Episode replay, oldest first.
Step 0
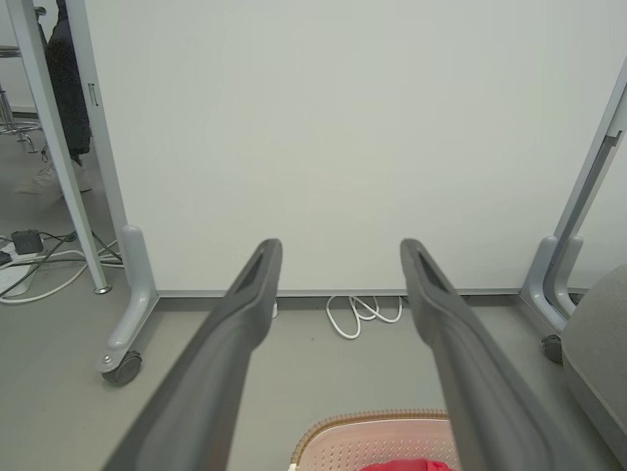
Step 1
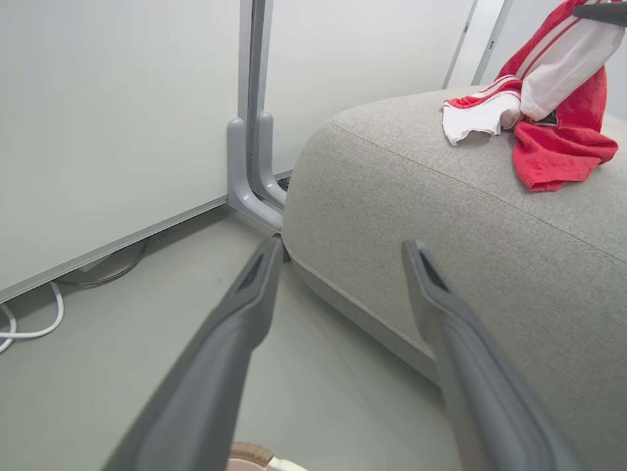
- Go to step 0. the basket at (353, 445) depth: 44.4 centimetres
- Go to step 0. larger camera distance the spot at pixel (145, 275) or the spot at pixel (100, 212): the spot at pixel (100, 212)
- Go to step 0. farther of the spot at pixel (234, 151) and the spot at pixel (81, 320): the spot at pixel (81, 320)
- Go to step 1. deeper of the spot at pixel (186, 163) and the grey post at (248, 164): the grey post at (248, 164)
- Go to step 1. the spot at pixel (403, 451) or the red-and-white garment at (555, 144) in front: the red-and-white garment at (555, 144)
